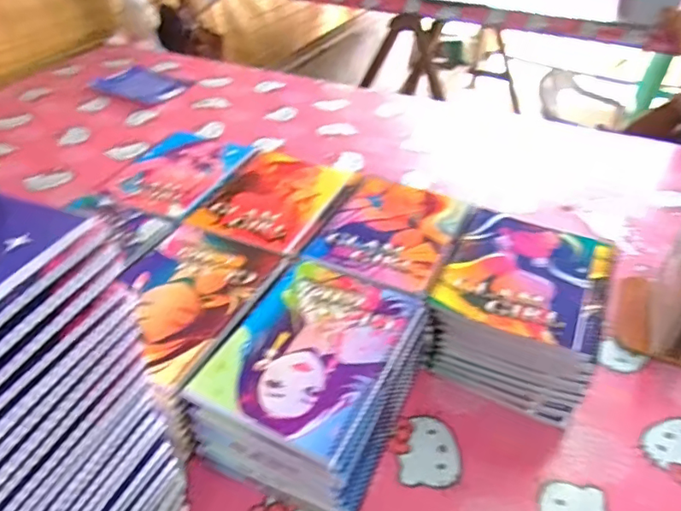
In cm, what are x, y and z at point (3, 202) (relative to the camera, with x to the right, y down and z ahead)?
(-18.2, -2.8, 28.4)

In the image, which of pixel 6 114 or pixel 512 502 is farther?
pixel 6 114

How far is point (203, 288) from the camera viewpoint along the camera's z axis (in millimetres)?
564

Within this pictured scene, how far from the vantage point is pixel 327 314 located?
1.757 feet

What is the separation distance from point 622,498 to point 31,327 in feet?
1.74

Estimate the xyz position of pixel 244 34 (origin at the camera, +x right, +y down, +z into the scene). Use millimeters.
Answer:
(-392, -904, 2156)

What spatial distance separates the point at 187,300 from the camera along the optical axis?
0.55 meters

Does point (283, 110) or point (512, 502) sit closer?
point (512, 502)

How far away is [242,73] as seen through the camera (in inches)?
52.62

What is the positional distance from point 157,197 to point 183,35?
1179 millimetres

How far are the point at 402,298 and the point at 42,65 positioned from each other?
4.677 ft

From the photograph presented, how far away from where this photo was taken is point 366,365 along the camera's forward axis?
48.9 centimetres

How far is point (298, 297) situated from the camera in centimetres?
55.2

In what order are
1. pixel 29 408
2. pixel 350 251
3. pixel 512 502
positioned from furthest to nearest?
pixel 350 251
pixel 512 502
pixel 29 408

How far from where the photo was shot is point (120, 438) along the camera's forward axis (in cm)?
33.8

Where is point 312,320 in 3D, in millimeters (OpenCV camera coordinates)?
(-28, 65, 530)

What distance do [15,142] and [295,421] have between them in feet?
3.23

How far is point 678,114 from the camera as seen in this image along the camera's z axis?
181.2cm

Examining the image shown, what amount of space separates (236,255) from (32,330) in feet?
1.19

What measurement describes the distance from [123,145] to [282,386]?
0.81m

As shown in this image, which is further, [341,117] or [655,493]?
[341,117]

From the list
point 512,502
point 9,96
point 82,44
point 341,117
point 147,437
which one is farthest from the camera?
point 82,44

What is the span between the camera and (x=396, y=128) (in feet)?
3.76
